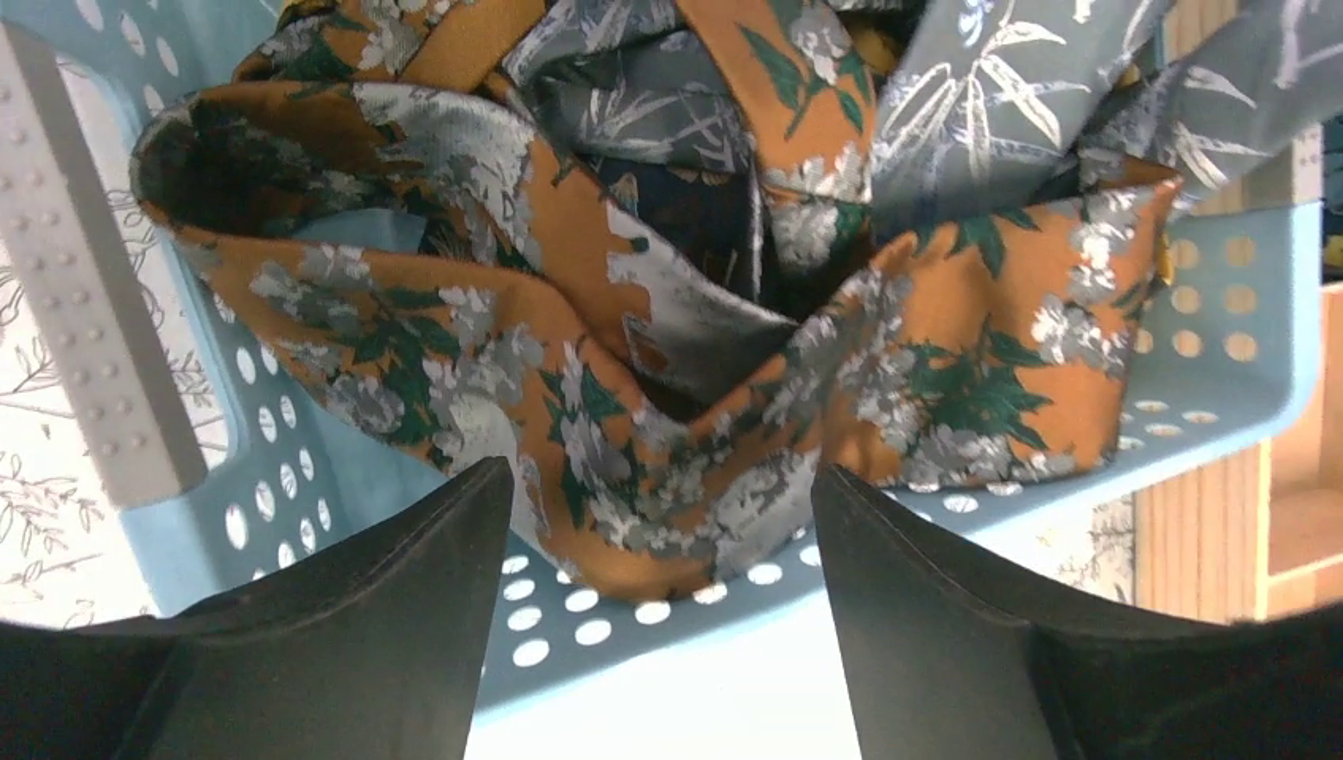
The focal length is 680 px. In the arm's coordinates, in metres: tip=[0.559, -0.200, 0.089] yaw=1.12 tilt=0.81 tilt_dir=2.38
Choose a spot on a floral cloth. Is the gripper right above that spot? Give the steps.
Floral cloth: pixel (702, 307)
Spot straight below the gripper: (664, 473)
Error right in the picture ≈ 0.007 m
Error up in the picture ≈ 0.036 m
Picture right, in the arm's axes = (cos(yaw), sin(yaw)) = (cos(1.12), sin(1.12)) = (0.436, 0.900)
Picture up, in the arm's axes = (-sin(yaw), cos(yaw)) = (-0.900, 0.436)
Move = error right * picture right + error up * picture up = 0.007 * (0.436, 0.900) + 0.036 * (-0.900, 0.436) = (-0.029, 0.022) m
Target = tip + move = (0.559, -0.200) + (-0.029, 0.022) = (0.530, -0.178) m
Length of the move = sqrt((-0.029)^2 + 0.022^2) = 0.036 m
Lined up (within 0.02 m)? 0.036 >= 0.02, so no
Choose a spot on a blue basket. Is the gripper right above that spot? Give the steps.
Blue basket: pixel (1228, 341)
Spot straight below the gripper: (664, 473)
Error right in the picture ≈ 0.193 m
Error up in the picture ≈ 0.027 m
Picture right, in the arm's axes = (cos(yaw), sin(yaw)) = (cos(1.12), sin(1.12)) = (0.436, 0.900)
Picture up, in the arm's axes = (-sin(yaw), cos(yaw)) = (-0.900, 0.436)
Move = error right * picture right + error up * picture up = 0.193 * (0.436, 0.900) + 0.027 * (-0.900, 0.436) = (0.060, 0.185) m
Target = tip + move = (0.559, -0.200) + (0.060, 0.185) = (0.619, -0.015) m
Length of the move = sqrt(0.060^2 + 0.185^2) = 0.194 m
Lined up (within 0.02 m)? 0.194 >= 0.02, so no
